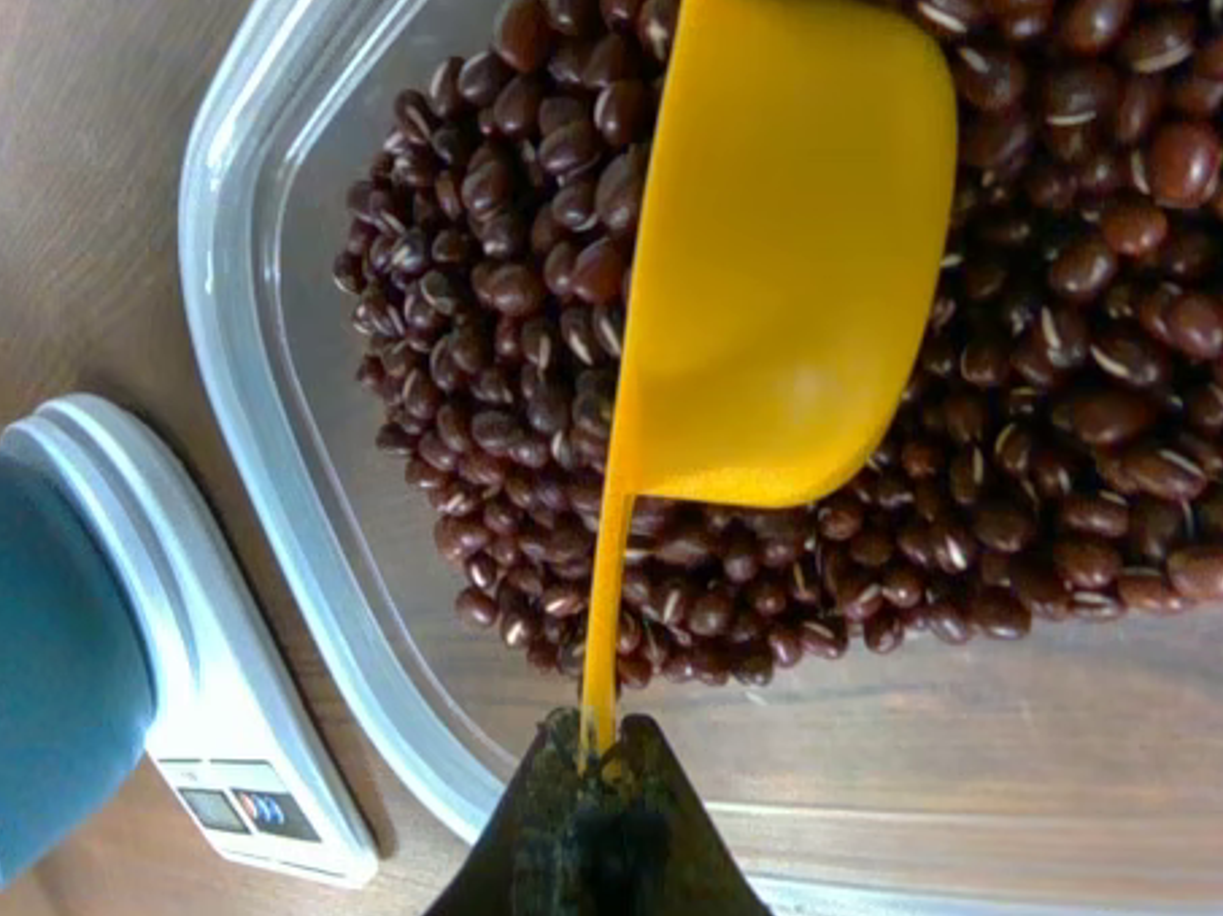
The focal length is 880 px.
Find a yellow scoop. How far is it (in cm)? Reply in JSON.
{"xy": [803, 155], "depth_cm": 8.5}
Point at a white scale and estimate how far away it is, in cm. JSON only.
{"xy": [233, 744], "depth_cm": 33.9}
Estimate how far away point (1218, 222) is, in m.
0.08
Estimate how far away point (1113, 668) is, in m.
0.14
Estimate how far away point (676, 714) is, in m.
0.21
